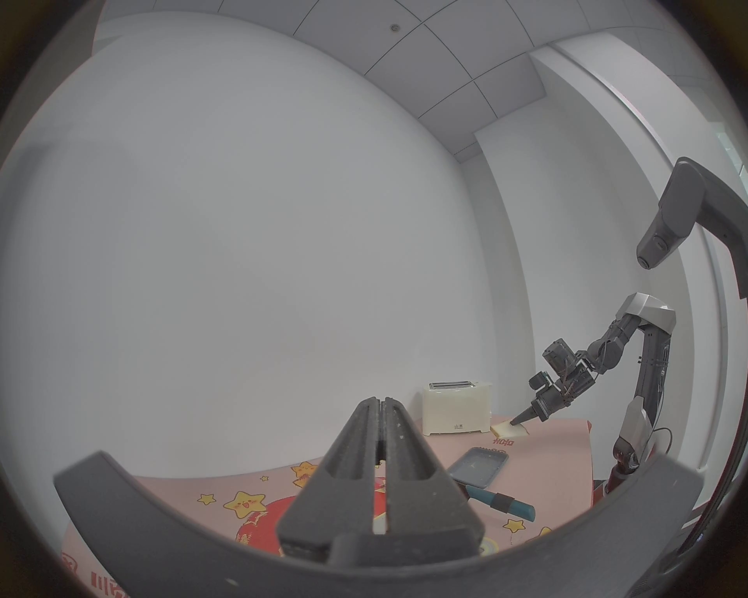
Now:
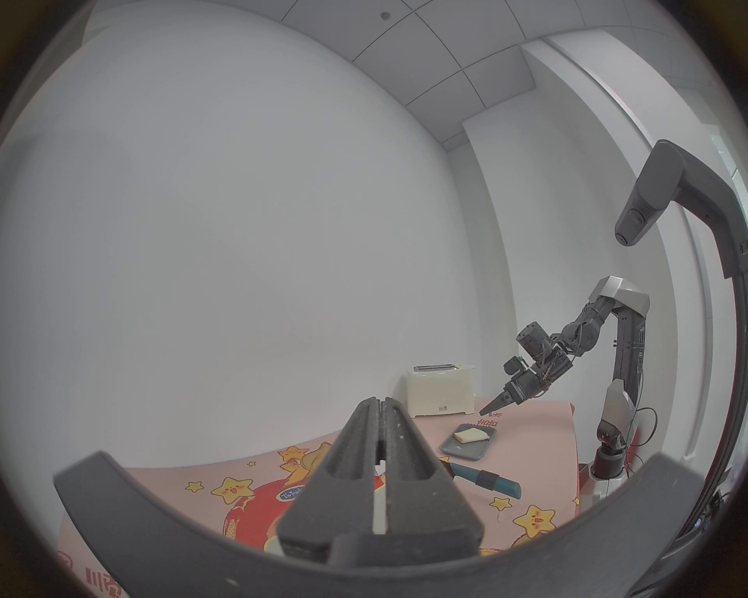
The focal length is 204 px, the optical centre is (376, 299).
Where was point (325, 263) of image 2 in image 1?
[342, 280]
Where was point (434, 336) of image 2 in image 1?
[450, 351]
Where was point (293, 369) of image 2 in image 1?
[309, 385]
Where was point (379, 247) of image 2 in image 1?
[395, 262]
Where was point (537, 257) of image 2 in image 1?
[554, 269]
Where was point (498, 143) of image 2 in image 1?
[511, 153]
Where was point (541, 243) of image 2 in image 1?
[557, 255]
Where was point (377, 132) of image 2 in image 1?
[391, 146]
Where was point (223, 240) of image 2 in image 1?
[240, 257]
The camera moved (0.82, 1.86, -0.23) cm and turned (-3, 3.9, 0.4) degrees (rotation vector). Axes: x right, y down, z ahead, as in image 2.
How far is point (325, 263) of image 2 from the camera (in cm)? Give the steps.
Same point in image 1: (342, 280)
Lens distortion: small
With the camera's turn undone = (342, 280) rotated by (3, -3.9, -0.4) degrees = (327, 269)
Parallax in y = 269 − 263 = 6 px, too small to triangulate
Depth by eye ≈ 61.3 cm
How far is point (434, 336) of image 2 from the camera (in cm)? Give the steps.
Same point in image 1: (450, 351)
Lens distortion: small
With the camera's turn undone = (450, 351) rotated by (3, -3.9, -0.4) degrees = (434, 338)
Parallax in y = 338 − 336 = 2 px, too small to triangulate
Depth by eye ≈ 99.9 cm
